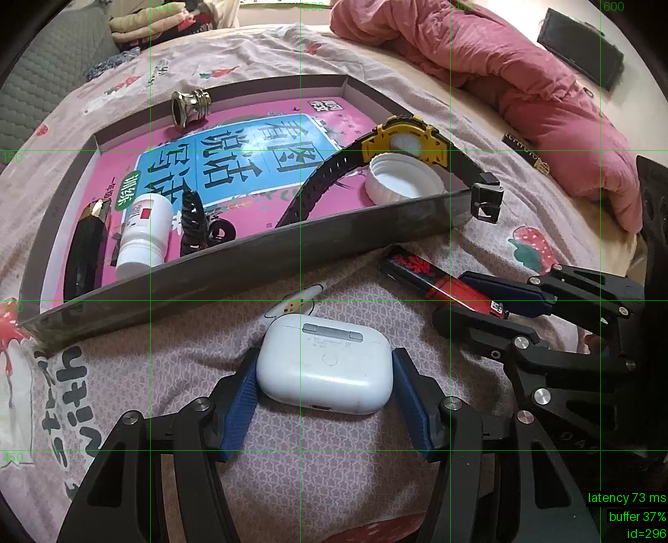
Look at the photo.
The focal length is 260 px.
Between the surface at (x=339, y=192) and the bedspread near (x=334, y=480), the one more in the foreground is the bedspread near (x=334, y=480).
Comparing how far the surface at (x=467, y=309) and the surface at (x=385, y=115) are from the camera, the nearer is the surface at (x=467, y=309).
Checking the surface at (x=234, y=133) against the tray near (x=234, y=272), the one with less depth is the tray near (x=234, y=272).
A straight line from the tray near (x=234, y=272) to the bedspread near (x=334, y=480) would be 0.10 meters long.
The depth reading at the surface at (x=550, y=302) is 0.10 meters.
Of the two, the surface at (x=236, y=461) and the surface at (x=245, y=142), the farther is the surface at (x=245, y=142).
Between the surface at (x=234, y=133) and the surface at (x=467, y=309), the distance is 0.22 meters.
